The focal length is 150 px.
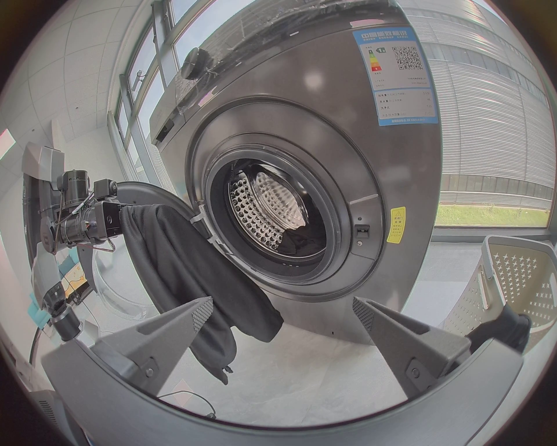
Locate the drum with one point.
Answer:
(274, 214)

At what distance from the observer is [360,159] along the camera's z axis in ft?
0.496

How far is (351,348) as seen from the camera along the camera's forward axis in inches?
15.03

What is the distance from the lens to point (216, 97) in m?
0.182

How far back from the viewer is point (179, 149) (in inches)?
11.50

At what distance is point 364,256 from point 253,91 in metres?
0.289

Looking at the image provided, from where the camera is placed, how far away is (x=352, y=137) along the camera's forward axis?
14.2 centimetres

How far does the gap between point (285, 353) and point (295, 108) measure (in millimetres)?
667

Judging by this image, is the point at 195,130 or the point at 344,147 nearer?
the point at 344,147

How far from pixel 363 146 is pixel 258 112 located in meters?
0.142

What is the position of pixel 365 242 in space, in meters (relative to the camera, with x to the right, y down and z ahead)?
(0.129, 0.030, 0.205)

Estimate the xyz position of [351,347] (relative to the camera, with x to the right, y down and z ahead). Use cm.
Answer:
(24.5, 42.1, 38.3)

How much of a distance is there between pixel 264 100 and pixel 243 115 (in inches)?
1.75

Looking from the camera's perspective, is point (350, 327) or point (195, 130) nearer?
point (195, 130)

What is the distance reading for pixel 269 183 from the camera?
1.893ft

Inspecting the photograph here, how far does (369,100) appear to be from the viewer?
4.39 inches

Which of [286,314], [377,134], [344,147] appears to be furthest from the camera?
[286,314]

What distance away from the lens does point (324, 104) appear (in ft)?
0.444
